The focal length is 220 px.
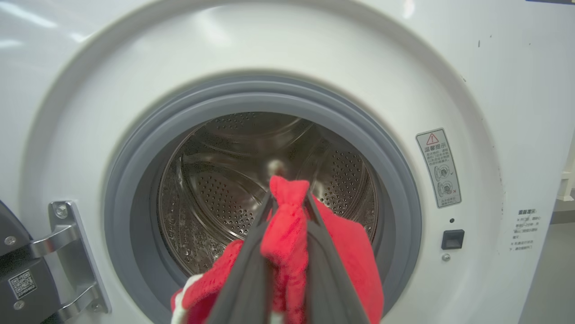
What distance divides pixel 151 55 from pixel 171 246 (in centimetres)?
23.9

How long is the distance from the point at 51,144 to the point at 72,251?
0.353 feet

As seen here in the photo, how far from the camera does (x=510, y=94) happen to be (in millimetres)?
161

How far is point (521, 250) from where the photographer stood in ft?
0.617

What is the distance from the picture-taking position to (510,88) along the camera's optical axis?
0.526ft

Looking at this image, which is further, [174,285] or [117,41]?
[174,285]

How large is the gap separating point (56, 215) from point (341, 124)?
27.7 cm

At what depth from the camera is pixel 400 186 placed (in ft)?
0.633

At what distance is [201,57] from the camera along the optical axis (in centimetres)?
17.1

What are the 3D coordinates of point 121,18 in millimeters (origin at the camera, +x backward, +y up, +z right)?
(-160, 105, -126)

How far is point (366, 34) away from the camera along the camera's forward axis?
16.5 cm

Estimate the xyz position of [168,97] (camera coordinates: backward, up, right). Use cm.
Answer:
(-17.9, 4.9, -9.8)

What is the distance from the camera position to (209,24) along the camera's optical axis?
16.5cm

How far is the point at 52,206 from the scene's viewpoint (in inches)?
7.62

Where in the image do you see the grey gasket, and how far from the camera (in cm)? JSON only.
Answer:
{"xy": [395, 194], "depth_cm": 19.5}

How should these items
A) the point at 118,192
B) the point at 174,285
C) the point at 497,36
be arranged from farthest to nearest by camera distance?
the point at 174,285
the point at 118,192
the point at 497,36

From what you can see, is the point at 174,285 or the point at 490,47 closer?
the point at 490,47

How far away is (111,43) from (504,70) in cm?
30.6

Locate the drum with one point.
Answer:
(224,180)
